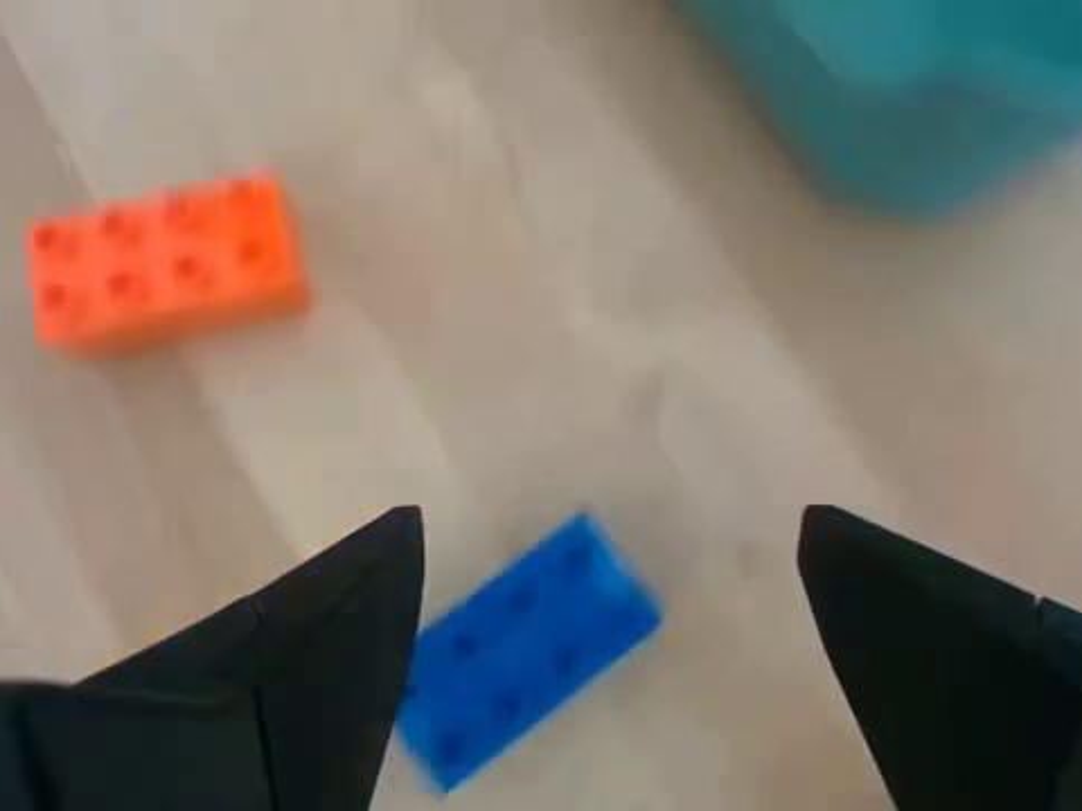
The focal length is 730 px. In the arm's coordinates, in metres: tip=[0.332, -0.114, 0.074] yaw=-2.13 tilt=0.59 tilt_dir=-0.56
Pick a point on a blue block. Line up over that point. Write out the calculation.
Blue block: pixel (521, 649)
Spot straight below the gripper: (588, 548)
Offset right in the image ≈ -0.015 m
Offset up in the image ≈ -0.023 m
Image right, in the arm's axes = (cos(yaw), sin(yaw)) = (cos(-2.13), sin(-2.13)) = (-0.531, -0.848)
Image up, in the arm's axes = (-sin(yaw), cos(yaw)) = (0.848, -0.531)
Move = offset right · image right + offset up · image up = -0.015 · (-0.531, -0.848) + (-0.023) · (0.848, -0.531) = (-0.012, 0.025) m
New position = tip + move = (0.332, -0.114) + (-0.012, 0.025) = (0.320, -0.089) m
Distance to move = √((-0.012)² + 0.025²) = 0.028 m
Already lined up (within 0.02 m)? 0.028 ≥ 0.02, so no
